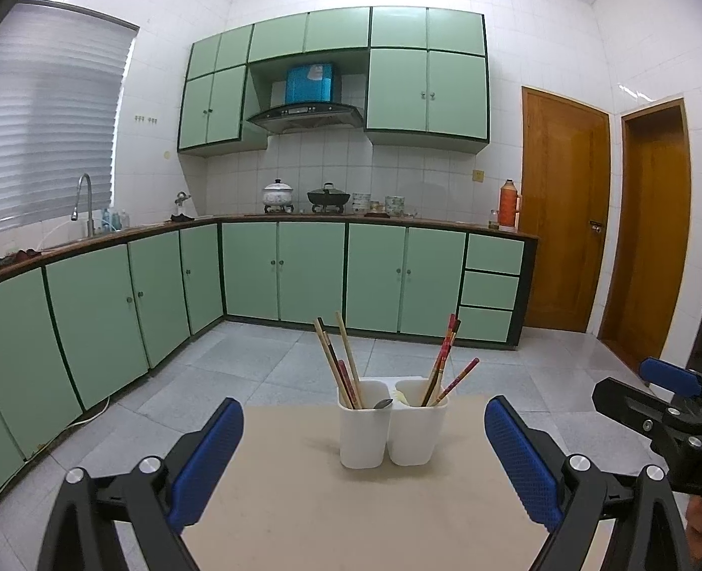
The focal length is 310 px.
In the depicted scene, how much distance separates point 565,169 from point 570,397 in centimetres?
176.9

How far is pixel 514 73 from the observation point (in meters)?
1.797

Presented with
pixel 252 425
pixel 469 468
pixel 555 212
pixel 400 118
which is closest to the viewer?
pixel 469 468

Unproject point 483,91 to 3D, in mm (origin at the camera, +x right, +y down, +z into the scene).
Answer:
(824, -1265, 1552)

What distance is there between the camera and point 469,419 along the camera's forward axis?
1.665 feet

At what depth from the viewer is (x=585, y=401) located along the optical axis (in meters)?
1.245

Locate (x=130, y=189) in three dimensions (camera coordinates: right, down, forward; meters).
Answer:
(-1.551, -0.708, 1.680)

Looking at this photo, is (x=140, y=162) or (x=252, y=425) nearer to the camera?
(x=252, y=425)

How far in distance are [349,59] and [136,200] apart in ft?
5.960

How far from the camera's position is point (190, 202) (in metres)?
2.329

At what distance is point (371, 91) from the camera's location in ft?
5.593

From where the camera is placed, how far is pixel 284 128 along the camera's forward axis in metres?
2.182

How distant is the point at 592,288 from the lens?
209.2 cm

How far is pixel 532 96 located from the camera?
1.815 metres

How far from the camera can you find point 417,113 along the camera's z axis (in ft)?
5.550

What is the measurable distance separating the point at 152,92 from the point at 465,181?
2.517 m

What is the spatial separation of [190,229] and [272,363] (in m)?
0.990

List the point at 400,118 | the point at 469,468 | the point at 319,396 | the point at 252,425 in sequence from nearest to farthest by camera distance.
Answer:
the point at 469,468 → the point at 252,425 → the point at 319,396 → the point at 400,118

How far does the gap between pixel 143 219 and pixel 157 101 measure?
94.1cm

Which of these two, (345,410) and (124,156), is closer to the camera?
(345,410)

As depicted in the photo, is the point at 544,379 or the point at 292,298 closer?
the point at 544,379

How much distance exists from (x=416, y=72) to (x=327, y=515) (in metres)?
2.166

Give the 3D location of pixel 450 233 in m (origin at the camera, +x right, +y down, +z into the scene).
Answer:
(0.588, -0.318, 1.753)
